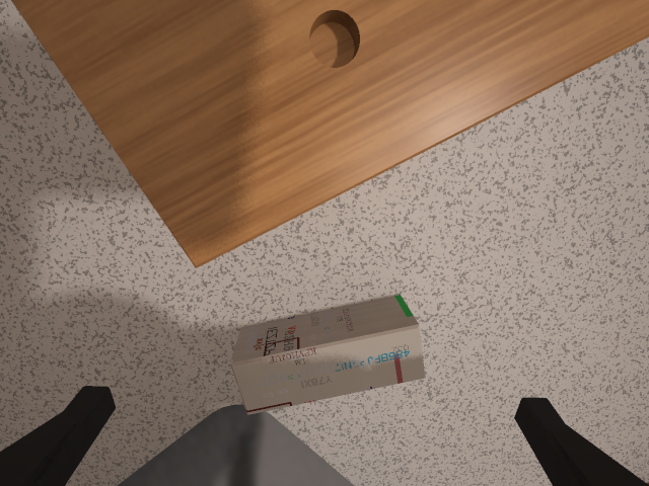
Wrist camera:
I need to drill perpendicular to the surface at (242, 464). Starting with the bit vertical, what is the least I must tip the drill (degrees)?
~90 deg
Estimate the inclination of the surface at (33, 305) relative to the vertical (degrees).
~90 deg
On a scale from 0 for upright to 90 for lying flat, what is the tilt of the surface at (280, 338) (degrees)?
~0 deg
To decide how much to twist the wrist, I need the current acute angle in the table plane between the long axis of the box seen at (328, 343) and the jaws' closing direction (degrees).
~13 deg
